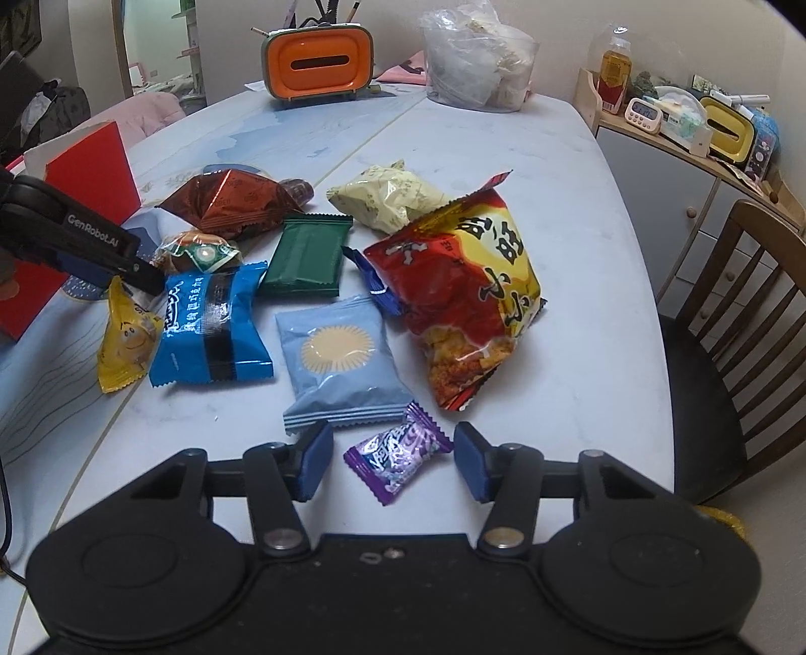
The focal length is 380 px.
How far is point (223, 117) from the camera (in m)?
0.541
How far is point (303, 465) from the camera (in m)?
0.098
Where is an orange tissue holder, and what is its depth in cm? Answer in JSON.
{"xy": [318, 63], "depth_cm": 49.3}
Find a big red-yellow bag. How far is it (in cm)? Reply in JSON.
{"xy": [464, 303], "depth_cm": 15.9}
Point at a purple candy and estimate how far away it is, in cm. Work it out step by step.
Location: (398, 454)
Edges: (363, 481), (433, 421)
Apparent size = sqrt((433 - 363)^2 + (481 - 421)^2) = 92 px
True size: about 4.0 cm
Distance = focal length * true size / apparent size = 380 * 4.0 / 92 = 16.5 cm
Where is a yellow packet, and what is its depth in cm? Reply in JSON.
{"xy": [126, 338], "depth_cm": 16.6}
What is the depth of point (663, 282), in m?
0.705
